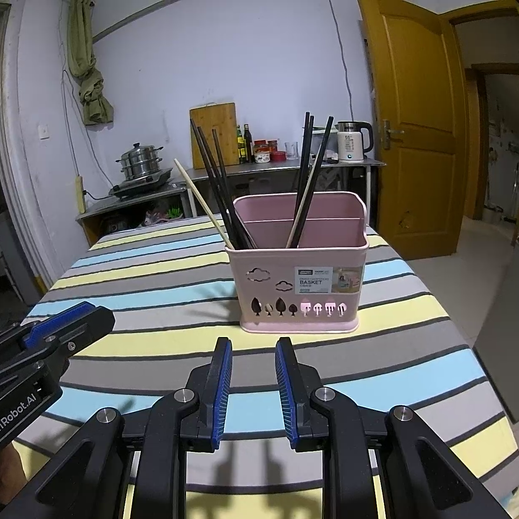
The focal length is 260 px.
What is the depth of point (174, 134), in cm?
154.4
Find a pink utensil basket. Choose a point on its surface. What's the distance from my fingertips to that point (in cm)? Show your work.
Where the fingertips would meet: at (253, 352), depth: about 12.9 cm
Pink utensil basket: at (305, 288), depth: about 27.1 cm
Ahead = object depth - fingertip depth = 27.1 - 12.9 = 14.2 cm
Right of the fingertips: about 5.7 cm
Down from the fingertips: about -2.9 cm
Distance = sqrt(ahead^2 + right^2 + down^2) = sqrt(14.2^2 + 5.7^2 + (-2.9)^2) = 15.6 cm
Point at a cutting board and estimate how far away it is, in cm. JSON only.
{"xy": [219, 116], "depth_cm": 144.9}
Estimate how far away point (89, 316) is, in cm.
13.5
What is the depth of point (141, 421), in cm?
7.0
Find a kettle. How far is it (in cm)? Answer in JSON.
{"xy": [352, 150], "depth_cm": 119.6}
